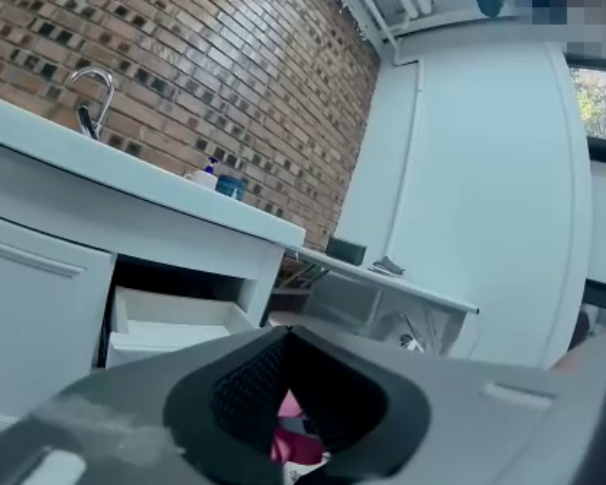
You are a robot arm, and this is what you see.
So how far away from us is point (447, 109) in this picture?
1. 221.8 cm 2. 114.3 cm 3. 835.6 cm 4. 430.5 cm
2.
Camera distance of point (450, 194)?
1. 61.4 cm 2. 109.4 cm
2.
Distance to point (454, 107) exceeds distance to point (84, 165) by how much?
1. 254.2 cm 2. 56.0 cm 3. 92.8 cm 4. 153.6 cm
3.
